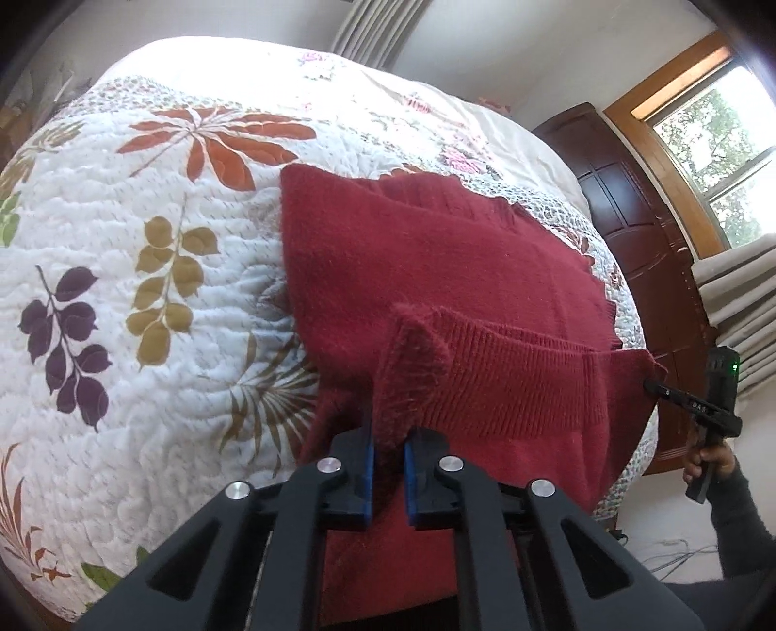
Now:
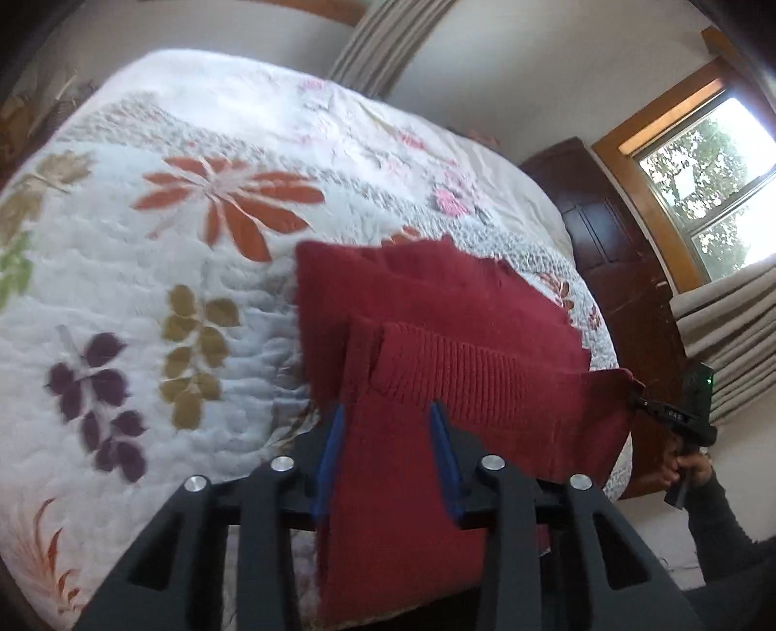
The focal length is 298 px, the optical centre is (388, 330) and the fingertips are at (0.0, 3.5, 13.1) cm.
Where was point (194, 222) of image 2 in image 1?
[176, 159]
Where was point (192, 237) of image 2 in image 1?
[173, 172]
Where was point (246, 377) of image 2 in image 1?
[221, 307]
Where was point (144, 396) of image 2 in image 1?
[110, 330]
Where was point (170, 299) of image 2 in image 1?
[146, 231]
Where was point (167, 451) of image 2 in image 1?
[129, 389]
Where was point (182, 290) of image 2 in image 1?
[159, 221]
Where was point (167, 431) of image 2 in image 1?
[132, 367]
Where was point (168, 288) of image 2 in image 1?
[145, 221]
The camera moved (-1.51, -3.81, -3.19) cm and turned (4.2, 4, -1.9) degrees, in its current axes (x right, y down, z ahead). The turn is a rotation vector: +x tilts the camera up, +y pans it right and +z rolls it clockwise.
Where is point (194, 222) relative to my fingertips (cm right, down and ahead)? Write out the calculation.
Same point in image 1: (176, 159)
Lens distortion: too large to triangulate
Depth by eye ~ 17.8 cm
Right of the camera ~ -14.6 cm
Down from the camera ~ -8.1 cm
Offset = (right, down, depth) - fingertips = (-14.6, -8.1, 17.8) - (0.0, 3.5, 13.1) = (-14.6, -11.6, 4.7) cm
Would closing now pinch that exact spot? no
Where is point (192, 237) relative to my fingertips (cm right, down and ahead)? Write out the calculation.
Same point in image 1: (173, 172)
Lens distortion: too large to triangulate
Depth by eye ~ 17.5 cm
Right of the camera ~ -14.3 cm
Down from the camera ~ -6.8 cm
Offset = (right, down, depth) - fingertips = (-14.3, -6.8, 17.5) - (0.0, 3.5, 13.1) = (-14.3, -10.3, 4.4) cm
Would closing now pinch that exact spot? no
